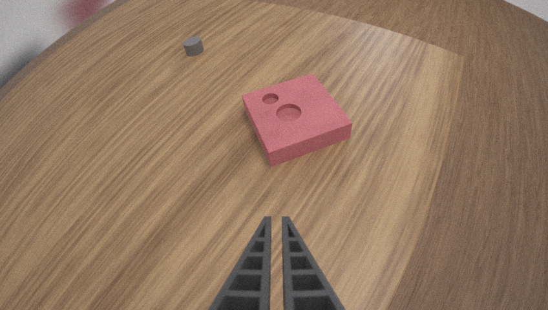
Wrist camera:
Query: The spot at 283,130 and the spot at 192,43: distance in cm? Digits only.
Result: 24.7
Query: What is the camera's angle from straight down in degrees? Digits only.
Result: 37
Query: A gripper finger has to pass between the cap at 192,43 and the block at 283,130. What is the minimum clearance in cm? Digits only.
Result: 16.7
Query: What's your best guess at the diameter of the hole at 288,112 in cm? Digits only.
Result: 2.7
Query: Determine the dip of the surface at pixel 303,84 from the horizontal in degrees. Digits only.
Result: 0
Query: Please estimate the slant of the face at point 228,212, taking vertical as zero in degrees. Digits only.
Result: 90
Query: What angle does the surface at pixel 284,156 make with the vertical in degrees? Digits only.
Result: 0
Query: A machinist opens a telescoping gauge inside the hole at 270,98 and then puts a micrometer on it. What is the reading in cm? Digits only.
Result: 1.8
